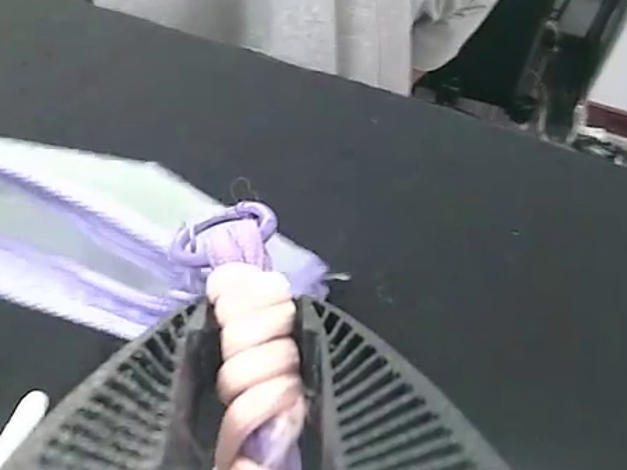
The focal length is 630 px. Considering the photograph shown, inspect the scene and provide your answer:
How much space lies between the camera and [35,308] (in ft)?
1.009

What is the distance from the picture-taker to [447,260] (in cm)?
35.3

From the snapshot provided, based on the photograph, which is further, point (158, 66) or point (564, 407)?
point (158, 66)

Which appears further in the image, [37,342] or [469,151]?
[469,151]

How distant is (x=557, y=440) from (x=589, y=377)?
0.040 meters

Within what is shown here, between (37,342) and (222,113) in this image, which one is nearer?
(37,342)

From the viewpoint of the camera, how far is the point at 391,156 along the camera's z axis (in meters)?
0.402

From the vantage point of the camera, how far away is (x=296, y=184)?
1.240 ft

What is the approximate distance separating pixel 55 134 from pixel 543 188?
305 millimetres

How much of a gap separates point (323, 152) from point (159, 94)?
0.119 metres

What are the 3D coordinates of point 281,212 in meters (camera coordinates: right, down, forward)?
(-0.019, -0.013, 0.362)

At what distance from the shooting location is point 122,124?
15.57 inches

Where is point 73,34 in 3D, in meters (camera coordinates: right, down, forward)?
(-0.176, -0.147, 0.452)

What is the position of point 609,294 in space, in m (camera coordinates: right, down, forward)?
(0.160, 0.032, 0.351)

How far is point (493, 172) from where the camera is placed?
402 millimetres

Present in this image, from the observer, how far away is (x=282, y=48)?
0.595m

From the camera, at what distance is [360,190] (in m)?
0.380

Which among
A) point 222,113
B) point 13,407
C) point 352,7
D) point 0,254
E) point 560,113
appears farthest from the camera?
point 560,113

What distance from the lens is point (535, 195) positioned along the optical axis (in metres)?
0.393

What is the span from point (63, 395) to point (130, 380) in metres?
0.202

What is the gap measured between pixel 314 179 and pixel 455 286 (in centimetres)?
10.5

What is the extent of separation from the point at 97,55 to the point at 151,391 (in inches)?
15.39

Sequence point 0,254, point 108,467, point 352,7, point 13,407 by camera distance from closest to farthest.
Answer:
point 108,467, point 0,254, point 13,407, point 352,7
